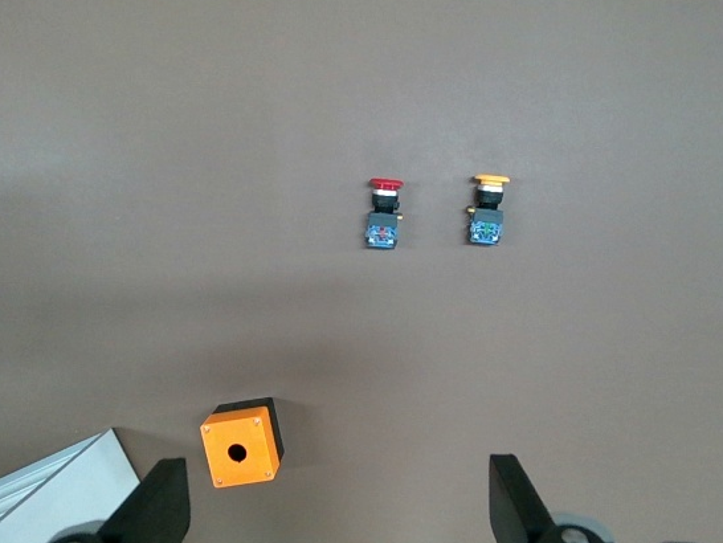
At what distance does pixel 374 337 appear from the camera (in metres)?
0.621

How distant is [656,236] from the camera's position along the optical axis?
59.0cm

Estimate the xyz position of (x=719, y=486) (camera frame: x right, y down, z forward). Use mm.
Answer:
(451, 271, 626)

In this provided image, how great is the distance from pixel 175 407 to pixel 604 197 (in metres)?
0.578

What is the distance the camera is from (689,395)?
2.009 ft

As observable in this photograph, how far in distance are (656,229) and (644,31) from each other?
22.2 centimetres

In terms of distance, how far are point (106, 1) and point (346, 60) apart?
0.279 metres

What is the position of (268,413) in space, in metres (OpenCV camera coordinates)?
(-0.110, 0.169, 0.607)

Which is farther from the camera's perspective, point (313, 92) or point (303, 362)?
point (303, 362)

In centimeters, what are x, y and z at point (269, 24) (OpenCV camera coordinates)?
(-10.3, -27.8, 58.0)

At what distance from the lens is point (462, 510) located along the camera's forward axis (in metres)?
0.646

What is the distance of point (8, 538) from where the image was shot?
1.460 feet

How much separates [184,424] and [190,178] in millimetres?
306

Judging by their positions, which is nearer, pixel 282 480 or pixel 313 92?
pixel 313 92

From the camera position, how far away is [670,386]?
612 mm

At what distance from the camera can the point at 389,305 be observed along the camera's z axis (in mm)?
615

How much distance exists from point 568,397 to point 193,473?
48.1cm

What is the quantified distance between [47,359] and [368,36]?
55.3cm

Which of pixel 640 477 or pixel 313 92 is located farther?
pixel 640 477

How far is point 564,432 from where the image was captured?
62.6 cm

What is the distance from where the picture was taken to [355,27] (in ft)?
1.888
